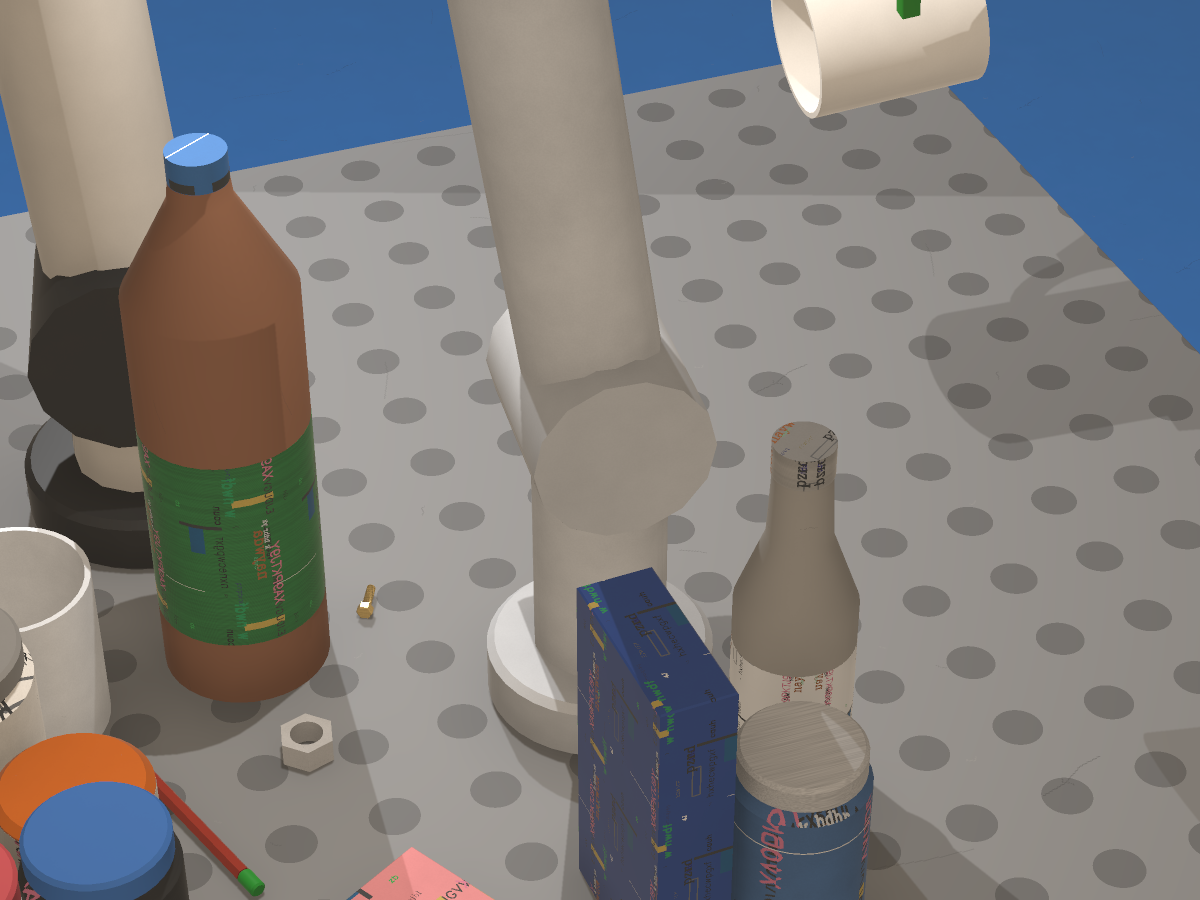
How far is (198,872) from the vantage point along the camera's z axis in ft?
4.454

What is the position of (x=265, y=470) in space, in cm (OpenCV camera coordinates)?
(-16.5, 1.0, 136.8)

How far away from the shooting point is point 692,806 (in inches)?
48.09

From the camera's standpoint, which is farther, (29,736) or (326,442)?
(326,442)

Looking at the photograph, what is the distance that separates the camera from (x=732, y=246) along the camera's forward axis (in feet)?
5.887

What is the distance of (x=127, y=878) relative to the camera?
45.13 inches

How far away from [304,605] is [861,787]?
1.120 feet

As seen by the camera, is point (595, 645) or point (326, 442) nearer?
point (595, 645)

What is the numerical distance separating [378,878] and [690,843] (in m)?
0.168

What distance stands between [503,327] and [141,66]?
230 mm

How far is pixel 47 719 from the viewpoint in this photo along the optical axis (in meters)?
1.396

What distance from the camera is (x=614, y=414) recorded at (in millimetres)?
1296

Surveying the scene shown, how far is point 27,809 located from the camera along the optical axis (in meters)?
1.238

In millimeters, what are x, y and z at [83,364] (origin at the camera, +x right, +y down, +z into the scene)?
(-272, -45, 1460)

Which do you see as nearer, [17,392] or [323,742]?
[323,742]

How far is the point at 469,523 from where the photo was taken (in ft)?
5.153

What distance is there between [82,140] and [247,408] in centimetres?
17.3

